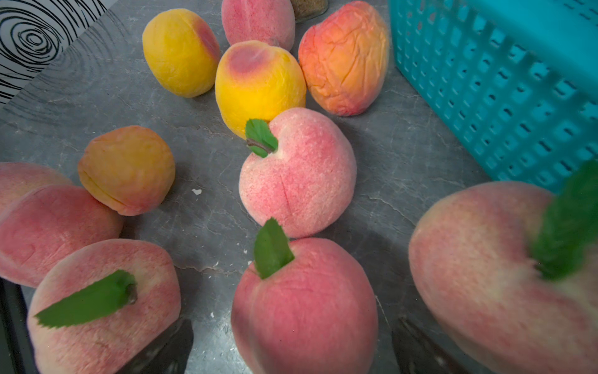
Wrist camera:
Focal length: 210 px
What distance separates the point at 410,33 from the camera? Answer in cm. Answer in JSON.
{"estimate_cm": 15.1}
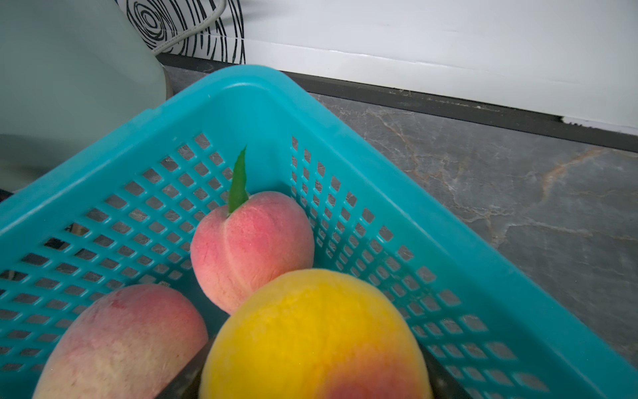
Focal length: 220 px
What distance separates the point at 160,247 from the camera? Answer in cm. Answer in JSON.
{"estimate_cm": 15.4}
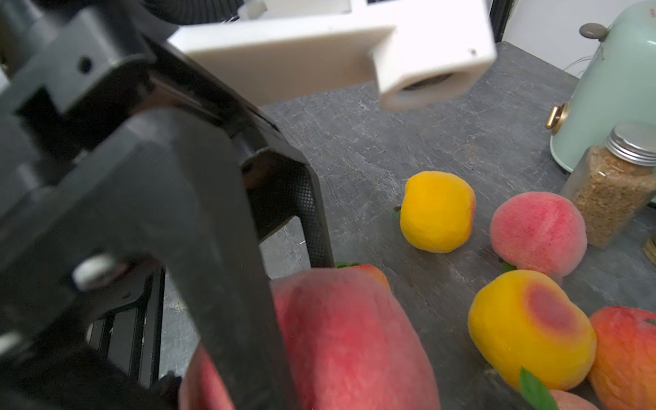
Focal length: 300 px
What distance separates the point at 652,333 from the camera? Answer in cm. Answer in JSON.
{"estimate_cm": 20.0}
